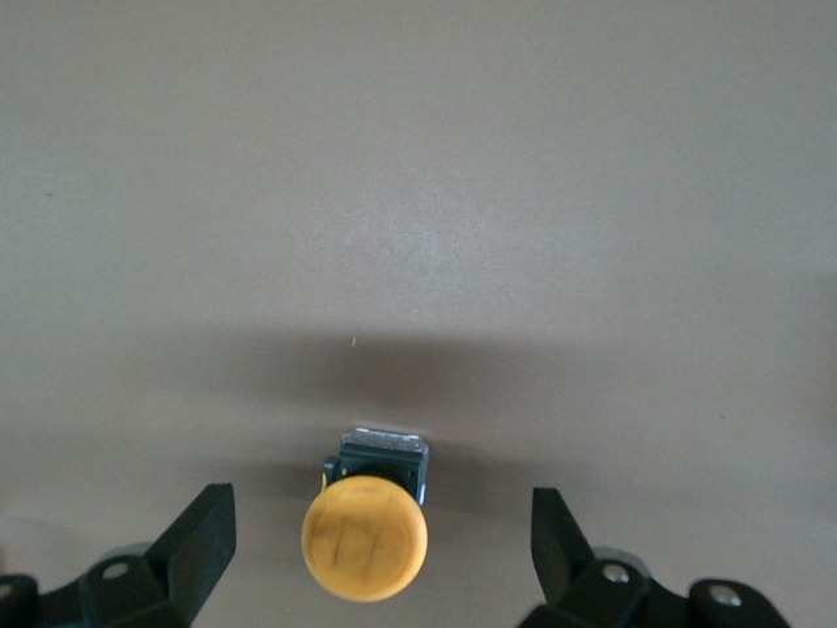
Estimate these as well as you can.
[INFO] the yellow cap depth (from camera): 6 inches.
